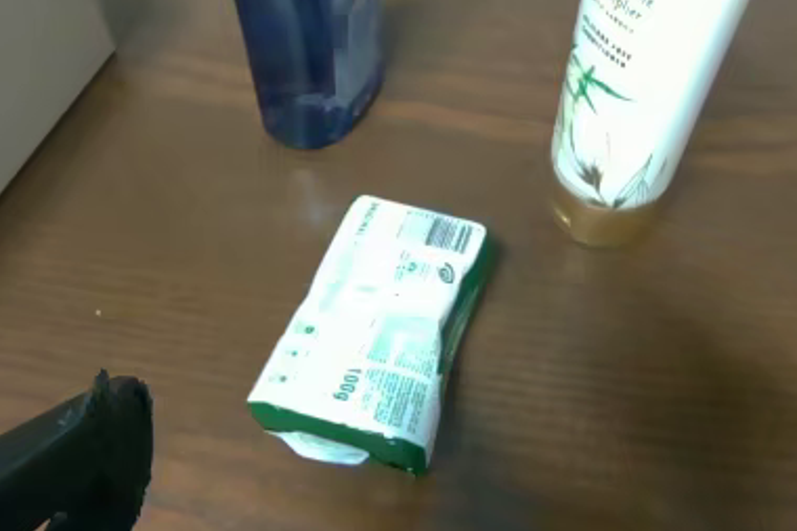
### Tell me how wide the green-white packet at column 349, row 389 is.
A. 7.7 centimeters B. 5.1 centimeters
B

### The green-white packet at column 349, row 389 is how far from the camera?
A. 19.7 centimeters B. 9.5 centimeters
A

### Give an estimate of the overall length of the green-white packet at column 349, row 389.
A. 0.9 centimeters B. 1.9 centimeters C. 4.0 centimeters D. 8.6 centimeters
D

